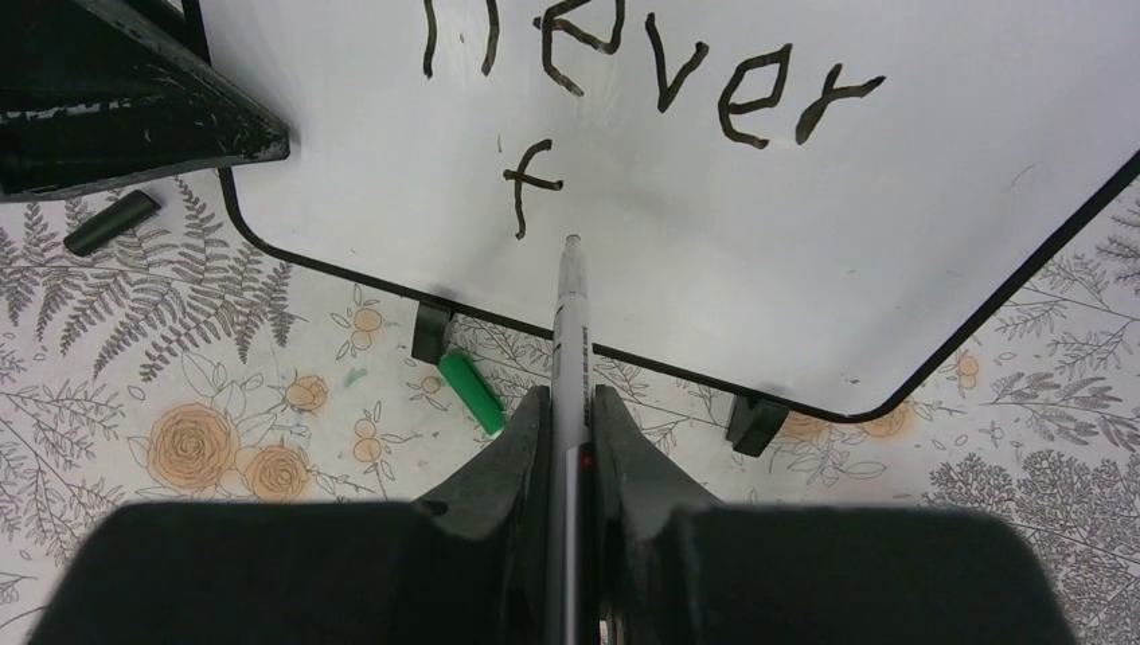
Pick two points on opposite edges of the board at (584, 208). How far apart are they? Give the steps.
Actual span ≈ 31.4 cm
Endpoints: (233, 208), (1090, 208)
Span in pixels = 1090 - 233 = 857 px
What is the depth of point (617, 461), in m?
0.094
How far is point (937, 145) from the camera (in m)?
0.178
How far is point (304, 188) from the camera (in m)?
0.229
